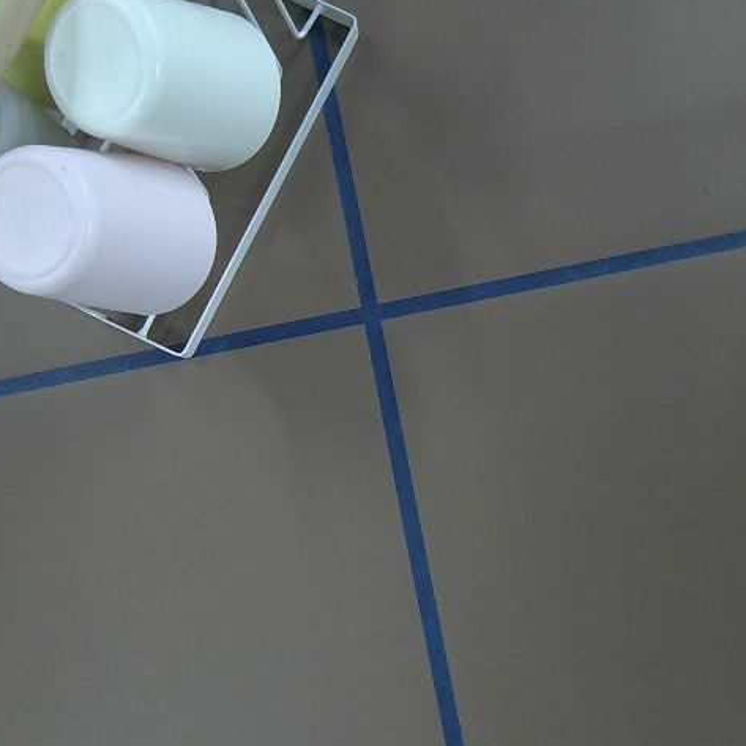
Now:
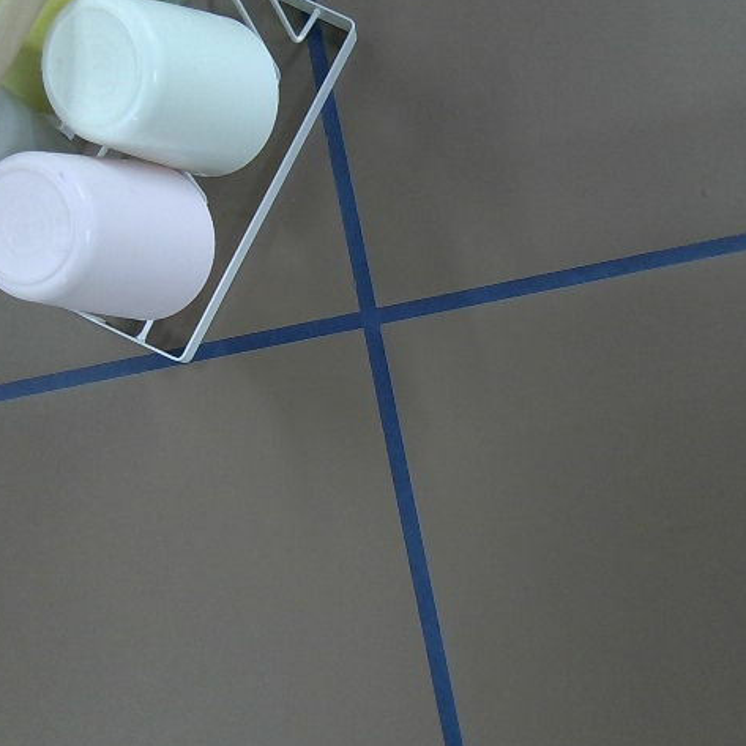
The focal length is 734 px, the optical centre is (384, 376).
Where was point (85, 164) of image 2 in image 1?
[88, 159]
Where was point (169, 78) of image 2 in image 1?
[171, 72]
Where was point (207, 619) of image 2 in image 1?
[207, 614]
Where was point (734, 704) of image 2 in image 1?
[734, 700]
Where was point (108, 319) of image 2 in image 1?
[109, 314]
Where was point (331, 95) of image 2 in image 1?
[333, 92]
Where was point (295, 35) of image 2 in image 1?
[297, 31]
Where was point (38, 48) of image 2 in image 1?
[41, 42]
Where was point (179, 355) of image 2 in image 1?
[180, 351]
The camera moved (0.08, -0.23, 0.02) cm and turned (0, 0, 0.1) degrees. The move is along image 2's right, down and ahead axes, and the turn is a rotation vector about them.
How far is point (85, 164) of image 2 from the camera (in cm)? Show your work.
Same point in image 1: (88, 159)
Lens distortion: small
Without the rotation = (88, 159) rotated by (0, 0, -0.1) degrees = (88, 160)
Parallax in y = 160 - 164 = -4 px, too small to triangulate
Estimated depth ≈ 28.9 cm
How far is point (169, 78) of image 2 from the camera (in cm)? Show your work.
Same point in image 1: (171, 72)
Lens distortion: small
Without the rotation = (171, 72) rotated by (0, 0, -0.1) degrees = (170, 72)
Parallax in y = 72 - 78 = -6 px, too small to triangulate
Estimated depth ≈ 28.9 cm
